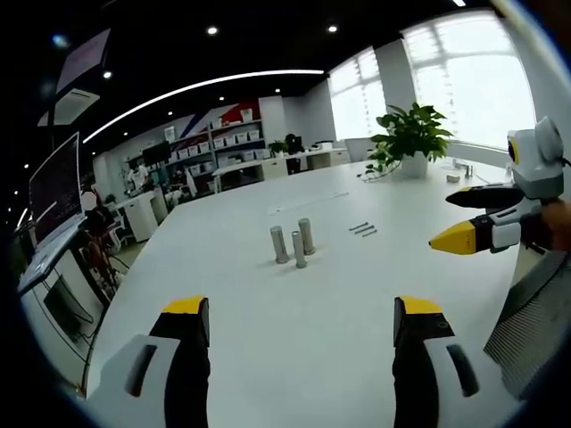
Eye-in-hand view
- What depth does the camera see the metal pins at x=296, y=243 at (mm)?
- 306 mm.
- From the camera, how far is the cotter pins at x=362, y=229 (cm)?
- 39.6 cm.
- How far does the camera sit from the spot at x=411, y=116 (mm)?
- 685 mm.
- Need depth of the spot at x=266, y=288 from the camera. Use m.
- 0.274 m.
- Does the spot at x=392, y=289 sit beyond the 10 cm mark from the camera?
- Yep.
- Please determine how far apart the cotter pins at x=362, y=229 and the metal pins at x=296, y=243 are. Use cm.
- 17.1 cm.
